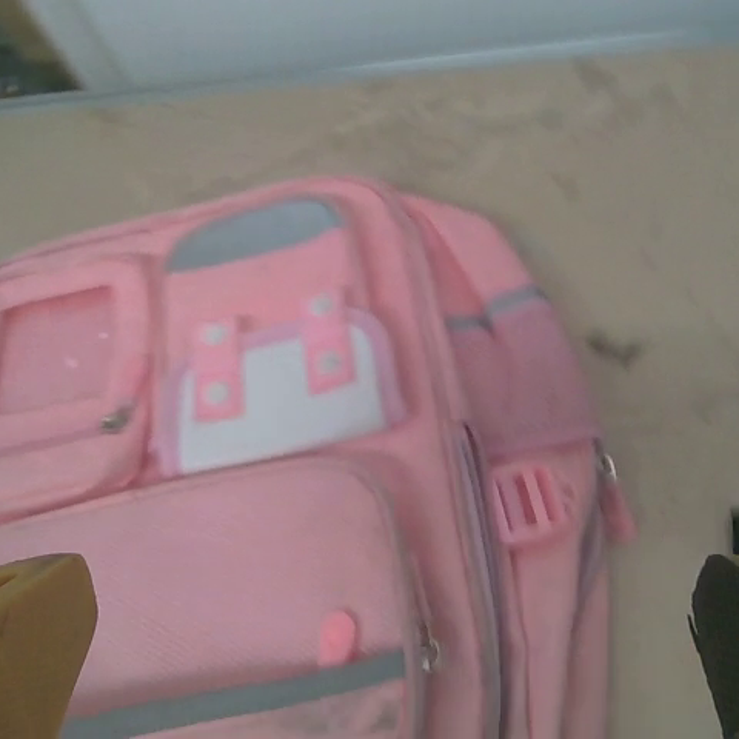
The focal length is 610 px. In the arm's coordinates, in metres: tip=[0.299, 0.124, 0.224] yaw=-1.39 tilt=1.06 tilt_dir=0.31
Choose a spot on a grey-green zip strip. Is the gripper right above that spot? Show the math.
Grey-green zip strip: at (170, 715)
Going straight down, the gripper lands at: (492, 685)
Error right in the image ≈ -0.110 m
Error up in the image ≈ -0.010 m
Image right, in the arm's axes = (cos(yaw), sin(yaw)) = (cos(-1.39), sin(-1.39)) = (0.180, -0.984)
Image up, in the arm's axes = (-sin(yaw), cos(yaw)) = (0.984, 0.180)
Move = error right · image right + error up · image up = -0.110 · (0.180, -0.984) + (-0.010) · (0.984, 0.180) = (-0.030, 0.106) m
Goal = tip + move = (0.299, 0.124) + (-0.030, 0.106) = (0.269, 0.230) m
Distance to move = √((-0.030)² + 0.106²) = 0.110 m
Lined up (within 0.02 m)? 0.110 ≥ 0.02, so no
